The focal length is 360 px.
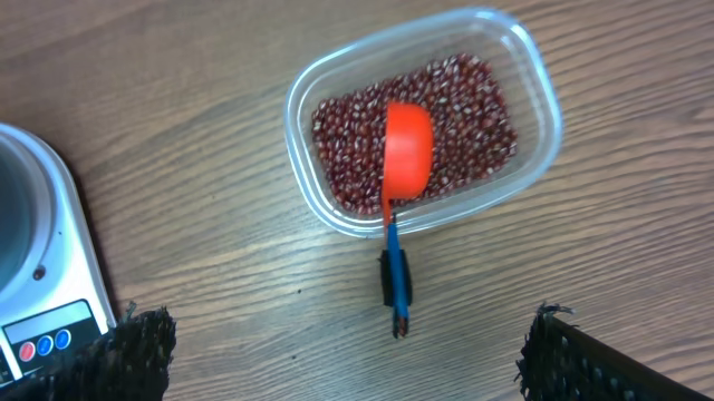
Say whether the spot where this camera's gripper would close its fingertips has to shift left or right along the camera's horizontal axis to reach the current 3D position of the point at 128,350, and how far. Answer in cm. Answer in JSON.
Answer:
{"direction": "left", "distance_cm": 4.7}

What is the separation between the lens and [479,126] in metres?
0.255

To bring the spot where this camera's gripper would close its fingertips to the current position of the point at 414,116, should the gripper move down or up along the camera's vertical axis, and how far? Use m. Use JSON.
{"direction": "up", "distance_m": 0.084}

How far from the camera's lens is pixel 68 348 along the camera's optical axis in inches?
10.60

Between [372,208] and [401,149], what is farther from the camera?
[372,208]

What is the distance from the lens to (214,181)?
0.954 ft

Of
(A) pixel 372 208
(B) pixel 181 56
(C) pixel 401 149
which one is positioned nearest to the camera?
(C) pixel 401 149

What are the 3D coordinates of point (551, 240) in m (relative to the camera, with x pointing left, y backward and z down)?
(-0.153, -0.279, 0.032)

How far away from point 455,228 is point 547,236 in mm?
71

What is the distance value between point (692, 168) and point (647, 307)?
114 mm

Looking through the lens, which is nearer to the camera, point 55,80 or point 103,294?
point 103,294

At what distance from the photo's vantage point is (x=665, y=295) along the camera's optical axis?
274mm

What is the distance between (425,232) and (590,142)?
0.148 m

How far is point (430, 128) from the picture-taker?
0.717ft

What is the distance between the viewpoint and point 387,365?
0.278 meters

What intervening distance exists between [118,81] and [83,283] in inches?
6.44

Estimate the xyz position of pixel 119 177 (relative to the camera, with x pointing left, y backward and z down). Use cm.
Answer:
(19.1, -29.4, -1.7)

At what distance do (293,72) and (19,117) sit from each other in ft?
0.764

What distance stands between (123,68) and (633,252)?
0.434m

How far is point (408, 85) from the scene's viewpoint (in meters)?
0.260

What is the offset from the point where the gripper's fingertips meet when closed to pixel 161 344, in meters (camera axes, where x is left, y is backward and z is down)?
(0.047, 0.007, 0.001)

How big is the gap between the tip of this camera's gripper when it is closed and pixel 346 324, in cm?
19.7

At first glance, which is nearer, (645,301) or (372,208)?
(372,208)

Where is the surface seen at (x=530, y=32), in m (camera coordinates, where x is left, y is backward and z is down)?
(-0.142, -0.289, -0.133)

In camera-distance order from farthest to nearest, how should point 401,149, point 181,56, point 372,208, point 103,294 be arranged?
point 181,56, point 103,294, point 372,208, point 401,149

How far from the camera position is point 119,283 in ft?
0.947

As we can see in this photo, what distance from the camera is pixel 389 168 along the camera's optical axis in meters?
0.214
